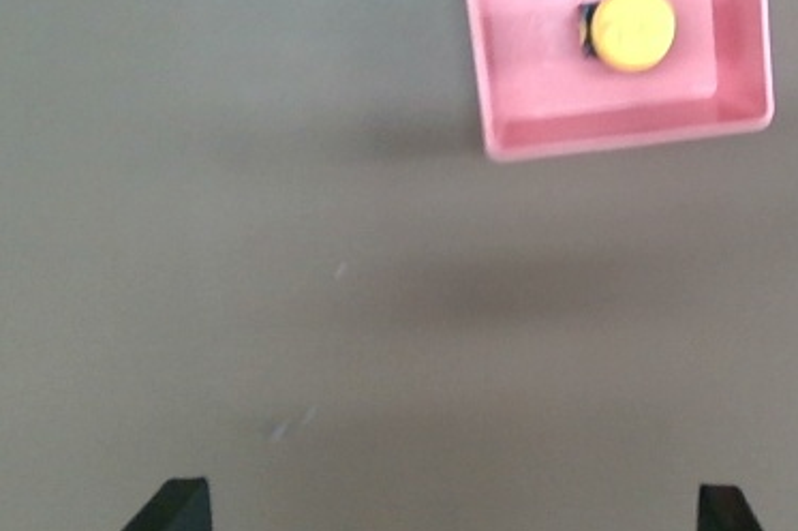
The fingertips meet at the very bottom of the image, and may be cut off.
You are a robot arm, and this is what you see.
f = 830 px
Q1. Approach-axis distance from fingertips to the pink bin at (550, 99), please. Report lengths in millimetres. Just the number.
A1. 321

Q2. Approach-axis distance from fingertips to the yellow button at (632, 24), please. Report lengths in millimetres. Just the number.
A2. 237

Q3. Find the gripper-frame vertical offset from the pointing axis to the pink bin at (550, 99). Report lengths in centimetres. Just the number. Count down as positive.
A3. -8.3

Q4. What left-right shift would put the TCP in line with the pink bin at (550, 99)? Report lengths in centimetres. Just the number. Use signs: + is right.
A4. +3.3

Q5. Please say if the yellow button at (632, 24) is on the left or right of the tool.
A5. right

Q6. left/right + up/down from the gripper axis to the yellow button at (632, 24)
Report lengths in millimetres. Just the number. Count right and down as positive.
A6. +67, -117

